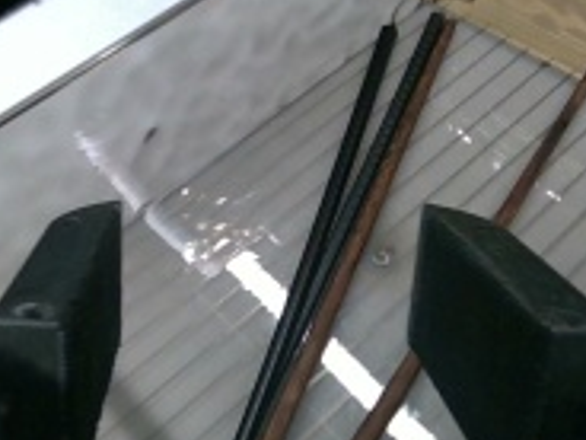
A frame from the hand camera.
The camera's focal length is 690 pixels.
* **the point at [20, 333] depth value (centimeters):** 6.9
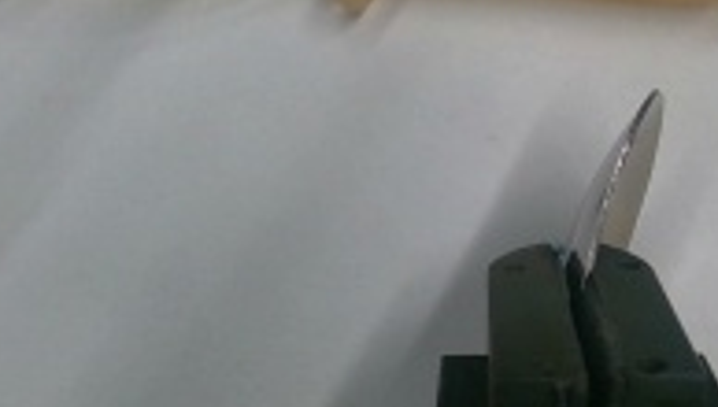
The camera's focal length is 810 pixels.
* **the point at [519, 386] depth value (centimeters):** 7.5
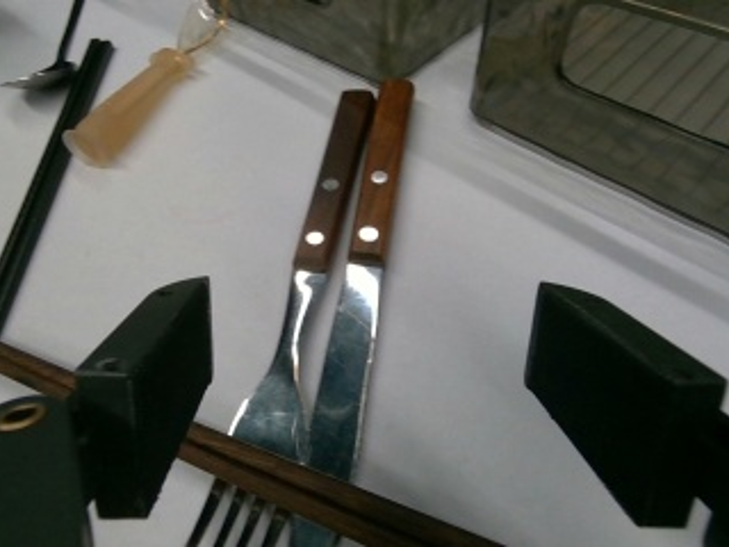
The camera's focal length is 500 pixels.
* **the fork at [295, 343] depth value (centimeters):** 15.9
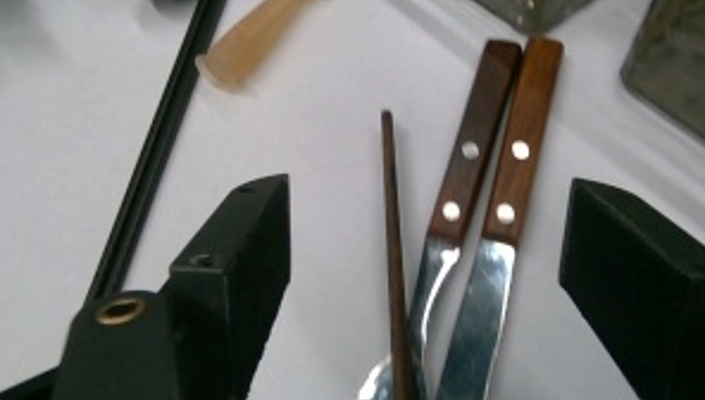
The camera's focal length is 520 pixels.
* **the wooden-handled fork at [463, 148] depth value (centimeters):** 19.1
